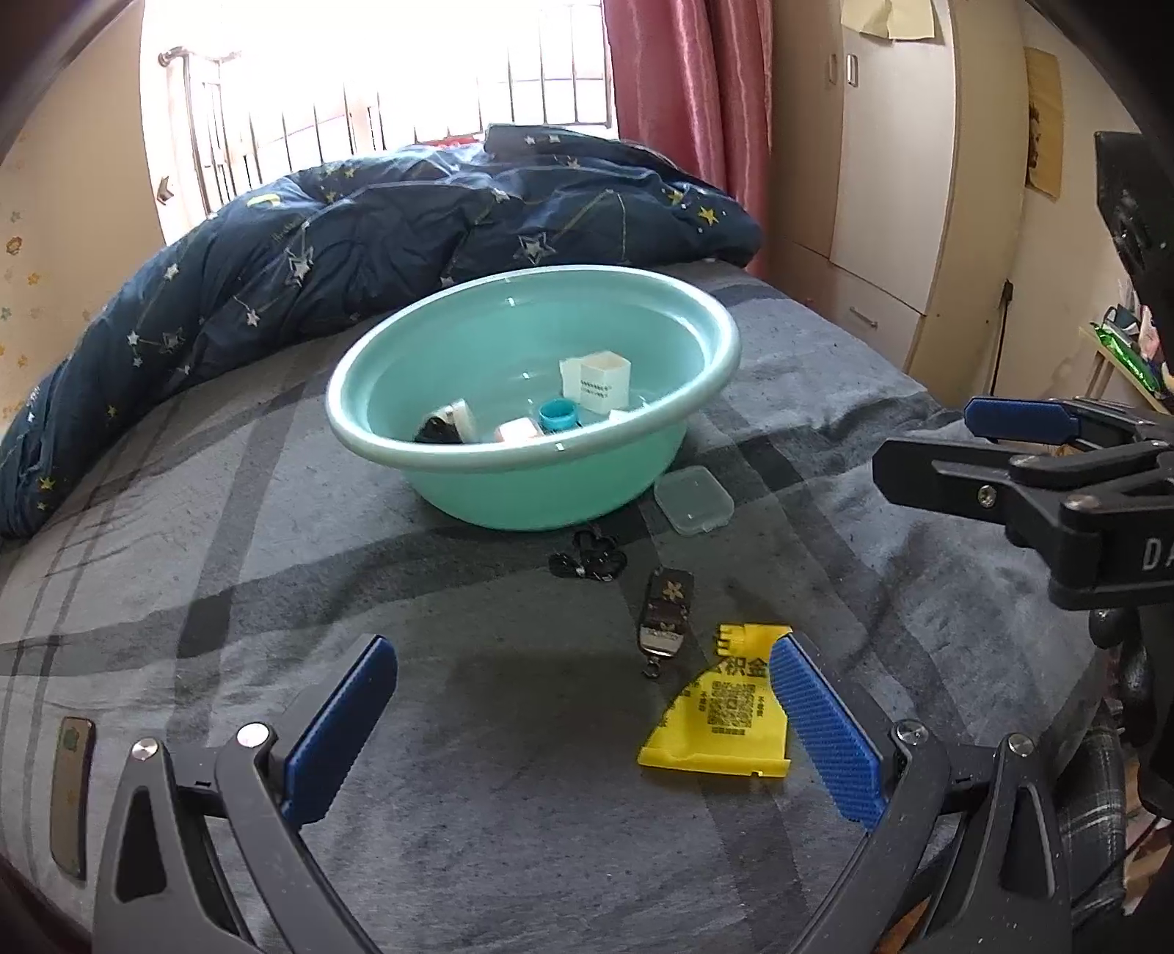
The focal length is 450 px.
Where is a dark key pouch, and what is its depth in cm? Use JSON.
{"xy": [665, 613], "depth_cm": 21.5}
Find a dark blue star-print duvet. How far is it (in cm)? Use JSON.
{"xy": [412, 228], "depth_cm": 51.7}
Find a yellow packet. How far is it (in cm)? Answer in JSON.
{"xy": [727, 712], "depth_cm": 18.1}
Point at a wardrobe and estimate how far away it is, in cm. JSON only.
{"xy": [896, 184], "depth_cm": 64.1}
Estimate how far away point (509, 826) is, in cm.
15.5
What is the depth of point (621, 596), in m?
0.239
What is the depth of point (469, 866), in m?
0.141
